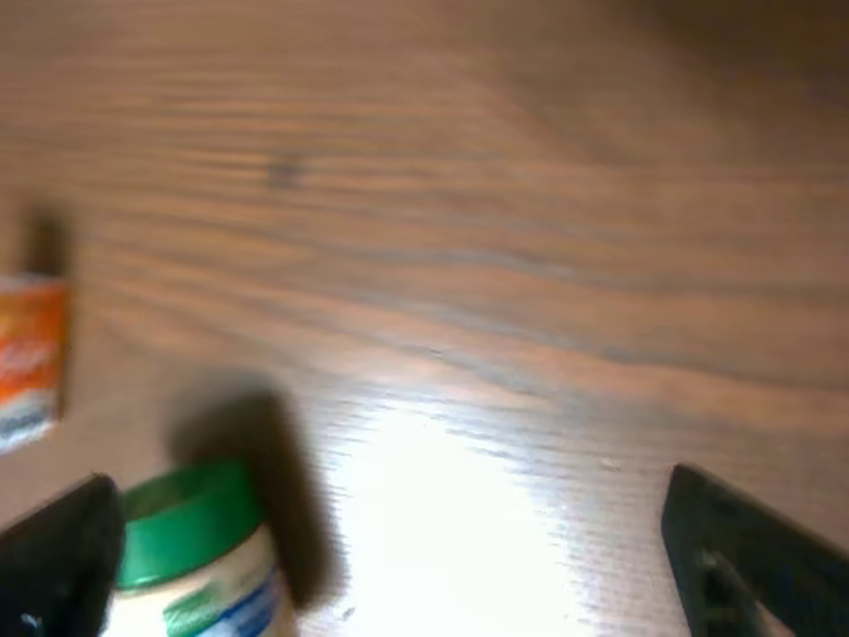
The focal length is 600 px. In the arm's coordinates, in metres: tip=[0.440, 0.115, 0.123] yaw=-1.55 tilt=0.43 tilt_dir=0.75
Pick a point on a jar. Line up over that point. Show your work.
Jar: pixel (200, 581)
Going straight down, the gripper lands at: (489, 359)
Gap right in the picture: about -0.094 m
Gap up in the picture: about -0.076 m
Picture right, in the arm's axes = (cos(yaw), sin(yaw)) = (cos(-1.55), sin(-1.55)) = (0.021, -1.000)
Picture up, in the arm's axes = (-sin(yaw), cos(yaw)) = (1.000, 0.021)
Move = gap right * picture right + gap up * picture up = -0.094 * (0.021, -1.000) + (-0.076) * (1.000, 0.021) = (-0.078, 0.092) m
Target = tip + move = (0.440, 0.115) + (-0.078, 0.092) = (0.362, 0.207) m
Distance to move = sqrt((-0.078)^2 + 0.092^2) = 0.121 m
Lined up before moving (within 0.02 m)? 0.121 >= 0.02, so no
